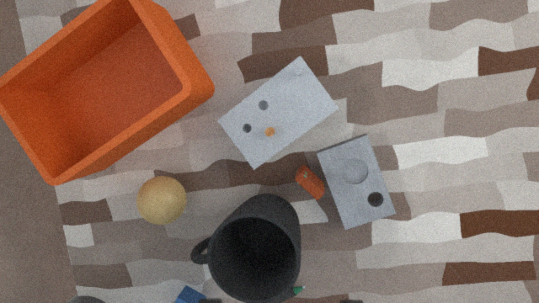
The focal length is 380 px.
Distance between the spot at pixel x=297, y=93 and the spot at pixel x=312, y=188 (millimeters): 96 mm
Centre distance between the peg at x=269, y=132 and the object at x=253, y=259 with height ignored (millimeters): 115 mm
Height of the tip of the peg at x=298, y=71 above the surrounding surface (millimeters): 21 mm
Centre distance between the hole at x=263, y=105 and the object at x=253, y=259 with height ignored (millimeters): 141 mm
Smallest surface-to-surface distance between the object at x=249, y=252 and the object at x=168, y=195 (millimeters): 37 mm
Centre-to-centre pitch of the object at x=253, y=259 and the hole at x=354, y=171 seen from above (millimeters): 120 mm
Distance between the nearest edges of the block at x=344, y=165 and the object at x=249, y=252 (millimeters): 44 mm
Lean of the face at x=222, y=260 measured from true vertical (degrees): 3°
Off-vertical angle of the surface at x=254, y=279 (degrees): 3°
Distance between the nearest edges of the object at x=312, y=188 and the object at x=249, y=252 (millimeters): 30 mm
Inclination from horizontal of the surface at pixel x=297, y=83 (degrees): 0°
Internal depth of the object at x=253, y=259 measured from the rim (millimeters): 93 mm
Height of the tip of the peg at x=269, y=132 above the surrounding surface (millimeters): 10 mm
